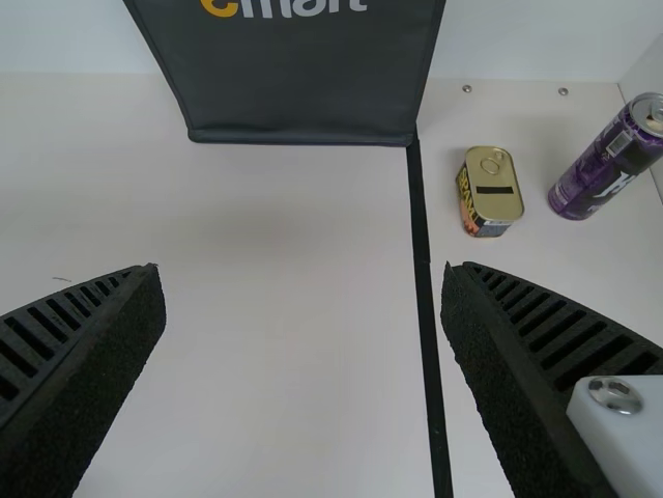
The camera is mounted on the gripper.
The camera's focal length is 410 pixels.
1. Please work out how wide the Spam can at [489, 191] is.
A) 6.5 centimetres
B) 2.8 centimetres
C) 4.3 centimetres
A)
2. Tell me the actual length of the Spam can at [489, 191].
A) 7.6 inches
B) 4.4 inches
B)
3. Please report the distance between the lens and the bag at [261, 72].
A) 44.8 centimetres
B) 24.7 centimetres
A)
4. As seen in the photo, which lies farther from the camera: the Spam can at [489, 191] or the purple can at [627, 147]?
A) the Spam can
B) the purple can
A)
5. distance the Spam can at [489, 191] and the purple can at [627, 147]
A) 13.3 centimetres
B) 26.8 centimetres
A)
